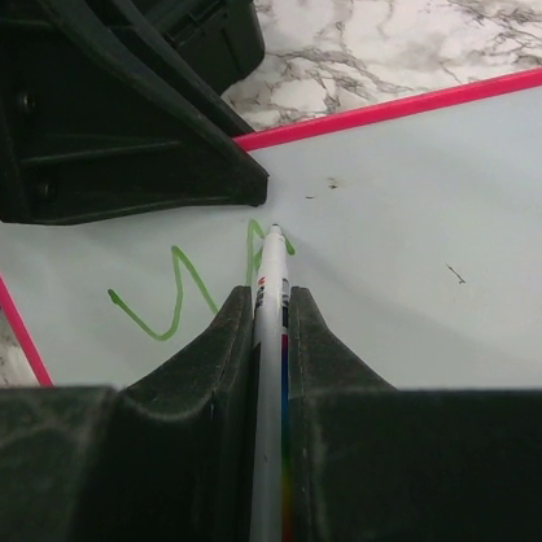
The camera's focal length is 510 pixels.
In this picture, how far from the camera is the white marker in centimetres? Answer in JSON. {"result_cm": 8.4}
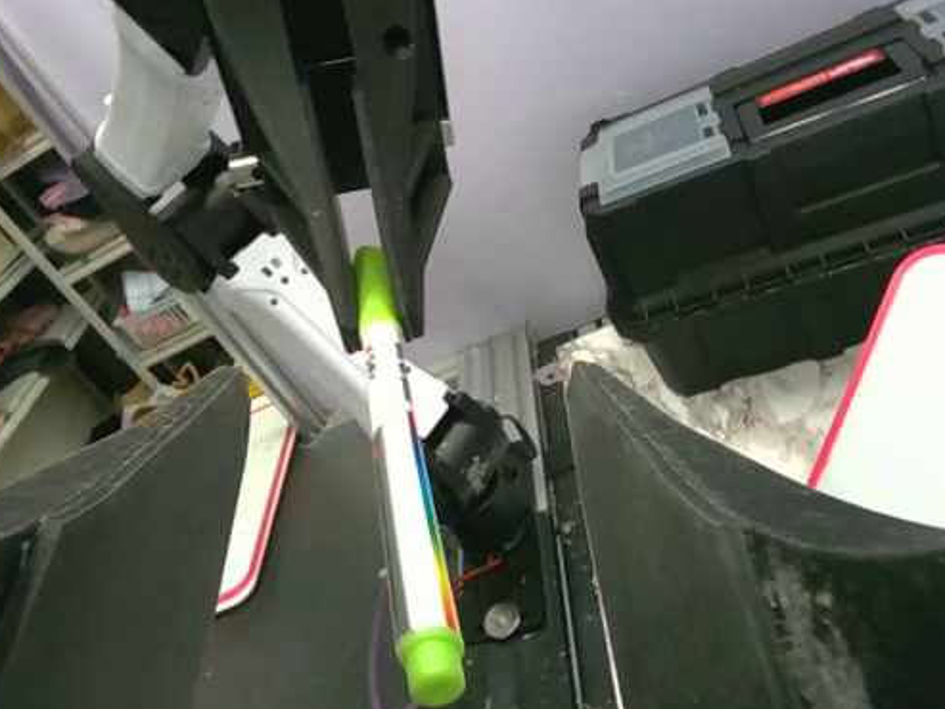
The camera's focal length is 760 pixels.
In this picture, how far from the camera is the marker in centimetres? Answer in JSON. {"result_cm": 12.0}
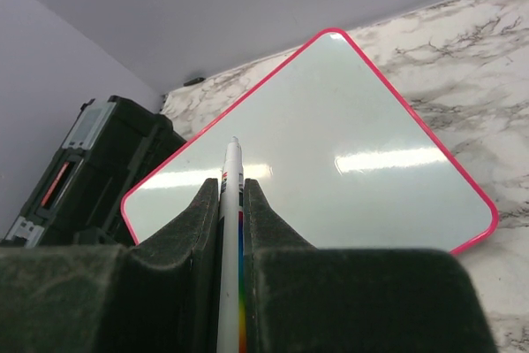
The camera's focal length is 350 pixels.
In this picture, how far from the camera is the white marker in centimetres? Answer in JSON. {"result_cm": 8.4}
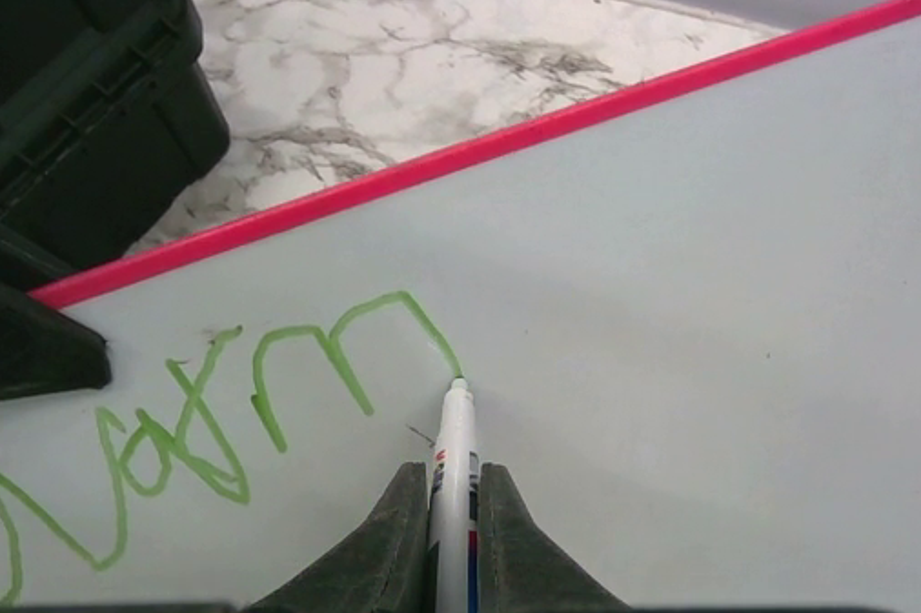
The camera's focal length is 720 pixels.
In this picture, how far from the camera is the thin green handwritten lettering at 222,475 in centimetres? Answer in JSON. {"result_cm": 18.8}
